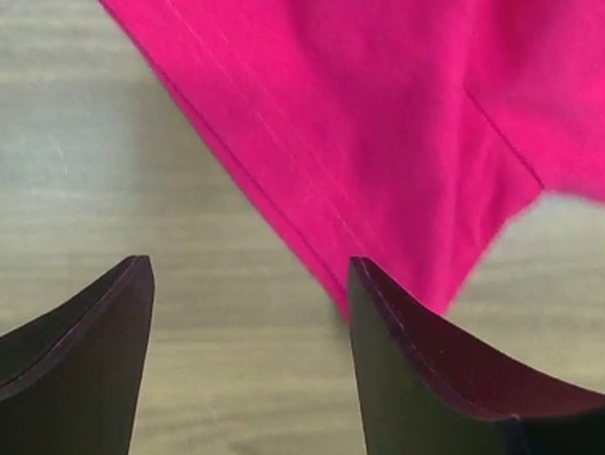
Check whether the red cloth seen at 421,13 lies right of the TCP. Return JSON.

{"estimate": true}

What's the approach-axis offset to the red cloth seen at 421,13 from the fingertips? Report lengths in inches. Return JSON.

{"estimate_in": 3.1}

